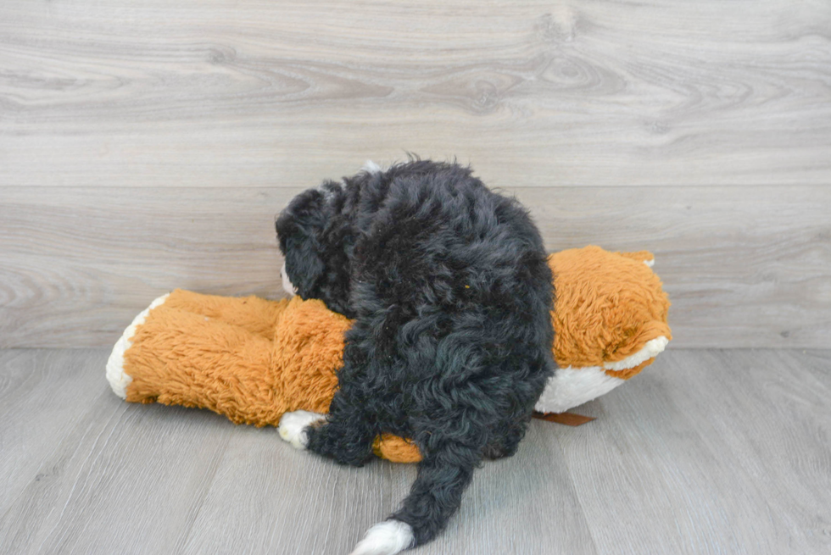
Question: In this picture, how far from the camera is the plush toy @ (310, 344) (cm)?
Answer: about 72.0 centimetres

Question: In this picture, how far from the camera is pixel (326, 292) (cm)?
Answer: about 74.4 centimetres

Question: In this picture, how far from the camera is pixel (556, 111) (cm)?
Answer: about 82.3 centimetres

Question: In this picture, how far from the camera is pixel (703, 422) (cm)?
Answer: about 78.4 centimetres

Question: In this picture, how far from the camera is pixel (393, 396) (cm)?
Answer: about 66.5 centimetres

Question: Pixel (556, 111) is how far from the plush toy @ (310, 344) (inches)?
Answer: about 14.1 inches

